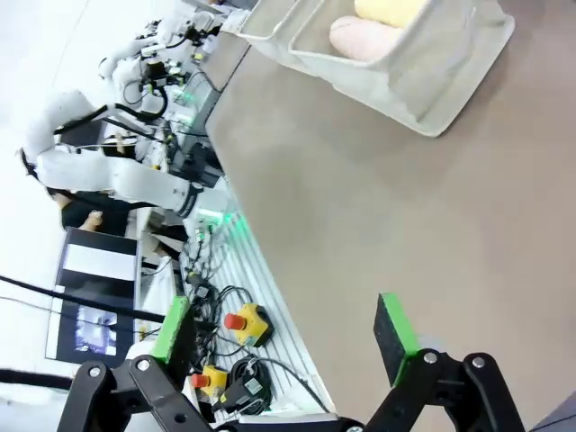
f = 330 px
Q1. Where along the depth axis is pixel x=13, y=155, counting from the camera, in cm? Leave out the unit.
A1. 303.3

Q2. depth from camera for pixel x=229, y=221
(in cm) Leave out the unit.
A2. 105.9

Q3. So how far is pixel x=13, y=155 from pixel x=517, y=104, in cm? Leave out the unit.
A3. 476.1

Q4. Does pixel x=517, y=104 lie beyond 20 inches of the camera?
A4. no

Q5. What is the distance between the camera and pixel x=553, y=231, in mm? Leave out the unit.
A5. 226

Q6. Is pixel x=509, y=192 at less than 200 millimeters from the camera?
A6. no

